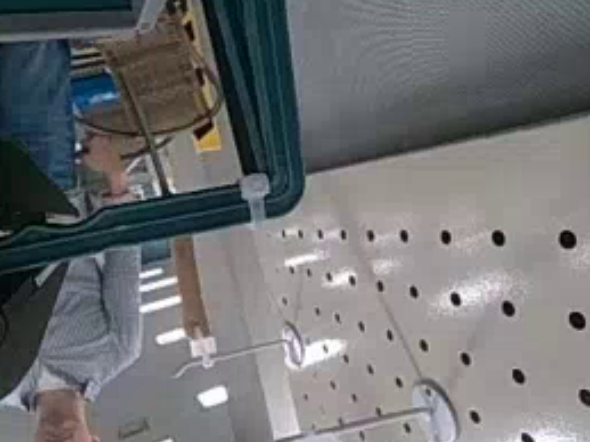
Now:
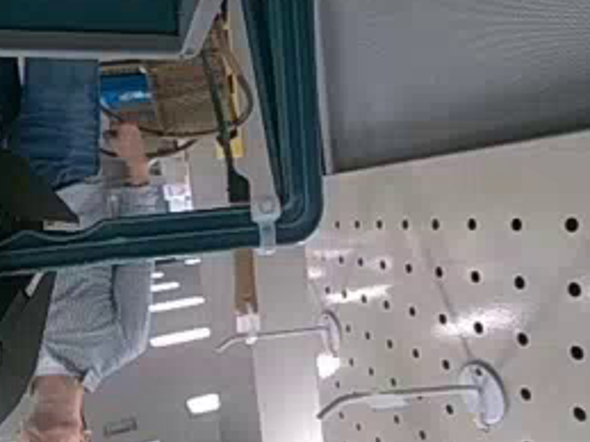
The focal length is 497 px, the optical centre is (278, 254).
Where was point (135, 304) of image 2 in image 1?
[128, 309]
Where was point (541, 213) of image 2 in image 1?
[467, 225]
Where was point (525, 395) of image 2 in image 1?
[474, 418]
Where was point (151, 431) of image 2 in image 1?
[162, 430]
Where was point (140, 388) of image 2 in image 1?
[147, 389]
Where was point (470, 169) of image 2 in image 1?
[395, 177]
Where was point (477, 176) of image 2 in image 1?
[402, 184]
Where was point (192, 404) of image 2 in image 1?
[202, 398]
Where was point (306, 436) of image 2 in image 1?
hidden
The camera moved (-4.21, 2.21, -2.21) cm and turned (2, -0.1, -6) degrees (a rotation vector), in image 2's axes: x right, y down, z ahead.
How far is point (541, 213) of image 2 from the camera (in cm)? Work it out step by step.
In image 1: (467, 225)
Lens distortion: small
Corrected for the turn = (467, 225) rotated by (-2, 0.1, 6) degrees = (469, 262)
Disparity in x = 469 − 541 = -72 px
Pixels from centre = 469 − 278 = 191 px
Depth = (focal length × move right − pixels from centre × move ahead) ÷ disparity = (497 × (-4.21) − 191 × (-2.21)) ÷ (-72) = (-2092.37 − (-422.11)) ÷ (-72) = -1670.26 ÷ (-72) = 23.2 cm
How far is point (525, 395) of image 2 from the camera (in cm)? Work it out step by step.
In image 1: (474, 418)
Lens distortion: small
Corrected for the turn = (474, 418) rotated by (-2, 0.1, 6) degrees = (458, 458)
Disparity in x = 458 − 525 = -67 px
Pixels from centre = 458 − 278 = 180 px
Depth = (focal length × move right − pixels from centre × move ahead) ÷ disparity = (497 × (-4.21) − 180 × (-2.21)) ÷ (-67) = (-2092.37 − (-397.8)) ÷ (-67) = -1694.57 ÷ (-67) = 25.3 cm
